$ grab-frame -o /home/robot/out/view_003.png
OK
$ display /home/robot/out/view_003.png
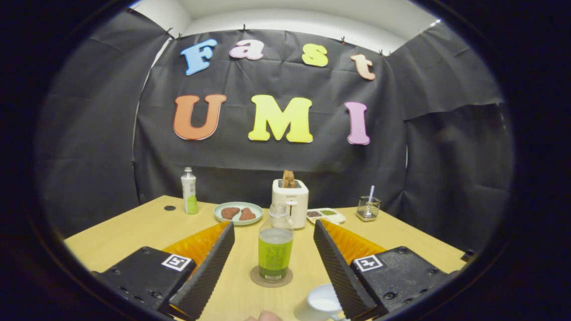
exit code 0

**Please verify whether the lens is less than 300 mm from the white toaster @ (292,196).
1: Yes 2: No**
2

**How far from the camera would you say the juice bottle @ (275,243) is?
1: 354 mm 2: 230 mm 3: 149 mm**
2

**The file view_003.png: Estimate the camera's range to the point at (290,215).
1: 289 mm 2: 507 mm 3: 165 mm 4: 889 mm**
2

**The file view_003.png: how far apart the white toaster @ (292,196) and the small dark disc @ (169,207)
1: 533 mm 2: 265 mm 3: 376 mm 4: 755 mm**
1

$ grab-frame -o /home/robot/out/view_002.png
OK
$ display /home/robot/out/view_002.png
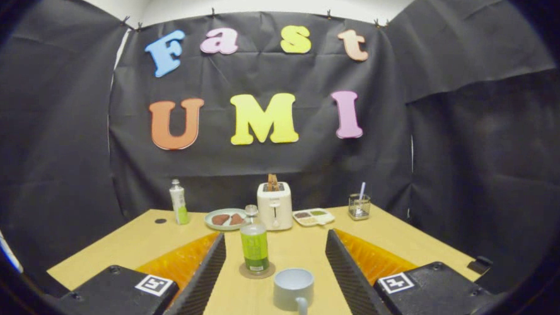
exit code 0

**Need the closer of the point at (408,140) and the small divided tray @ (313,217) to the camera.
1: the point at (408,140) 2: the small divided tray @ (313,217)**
2

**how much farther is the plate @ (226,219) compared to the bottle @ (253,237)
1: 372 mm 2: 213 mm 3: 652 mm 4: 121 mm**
1

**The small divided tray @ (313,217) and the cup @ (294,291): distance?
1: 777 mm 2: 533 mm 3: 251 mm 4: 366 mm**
2

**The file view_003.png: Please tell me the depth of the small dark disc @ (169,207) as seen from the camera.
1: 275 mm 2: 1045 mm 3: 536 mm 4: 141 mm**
3

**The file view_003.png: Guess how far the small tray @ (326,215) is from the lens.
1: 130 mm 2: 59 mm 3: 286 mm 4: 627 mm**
4

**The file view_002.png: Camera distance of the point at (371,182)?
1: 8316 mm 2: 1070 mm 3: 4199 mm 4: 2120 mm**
2

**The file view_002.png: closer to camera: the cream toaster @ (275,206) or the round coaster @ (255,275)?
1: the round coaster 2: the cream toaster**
1

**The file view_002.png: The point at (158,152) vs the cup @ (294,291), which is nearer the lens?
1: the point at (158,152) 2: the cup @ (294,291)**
2

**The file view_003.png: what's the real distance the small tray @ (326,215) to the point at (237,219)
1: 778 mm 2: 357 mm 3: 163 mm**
2

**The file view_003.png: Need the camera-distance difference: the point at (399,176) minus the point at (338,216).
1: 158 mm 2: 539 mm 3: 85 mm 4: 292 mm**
4

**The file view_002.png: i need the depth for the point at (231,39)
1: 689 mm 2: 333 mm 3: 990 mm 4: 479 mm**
3

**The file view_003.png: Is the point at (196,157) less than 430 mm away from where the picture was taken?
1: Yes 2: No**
2

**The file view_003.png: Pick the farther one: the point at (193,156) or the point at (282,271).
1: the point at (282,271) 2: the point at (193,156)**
2

